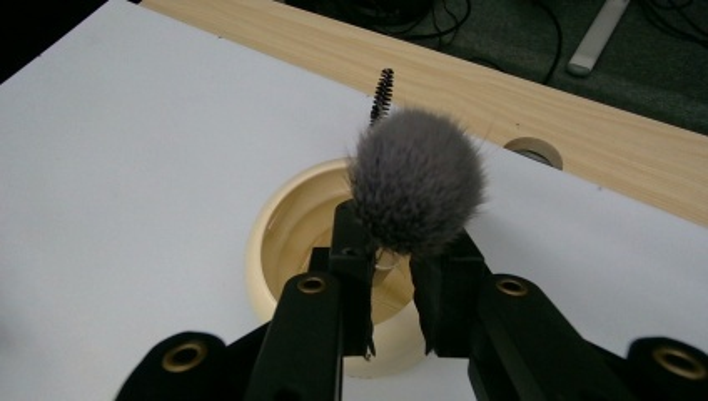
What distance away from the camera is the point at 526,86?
1.100ft

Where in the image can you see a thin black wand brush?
(381,89)

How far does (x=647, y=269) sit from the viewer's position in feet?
0.743

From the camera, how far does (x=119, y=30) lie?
1.452 ft

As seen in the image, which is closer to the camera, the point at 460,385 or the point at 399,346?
the point at 399,346

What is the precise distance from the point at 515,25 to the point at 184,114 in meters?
1.355

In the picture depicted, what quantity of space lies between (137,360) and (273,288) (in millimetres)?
160

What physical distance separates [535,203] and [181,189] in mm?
284

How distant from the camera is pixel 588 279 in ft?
0.750

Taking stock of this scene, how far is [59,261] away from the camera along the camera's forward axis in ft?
0.983

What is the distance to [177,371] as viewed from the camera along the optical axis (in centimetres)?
5.4

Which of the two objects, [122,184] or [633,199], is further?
[122,184]

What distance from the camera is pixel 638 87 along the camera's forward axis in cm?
112.4

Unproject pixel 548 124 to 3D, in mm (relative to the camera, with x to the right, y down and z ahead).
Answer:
(168, -66, 312)

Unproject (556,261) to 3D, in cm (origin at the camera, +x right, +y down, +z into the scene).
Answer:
(13.3, 4.0, 23.6)

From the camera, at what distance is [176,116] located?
0.358 meters

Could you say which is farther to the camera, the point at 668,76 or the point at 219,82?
the point at 668,76

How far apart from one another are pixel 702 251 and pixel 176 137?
0.415 meters

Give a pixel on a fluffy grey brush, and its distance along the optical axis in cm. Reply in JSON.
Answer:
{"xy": [418, 192], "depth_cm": 6.9}
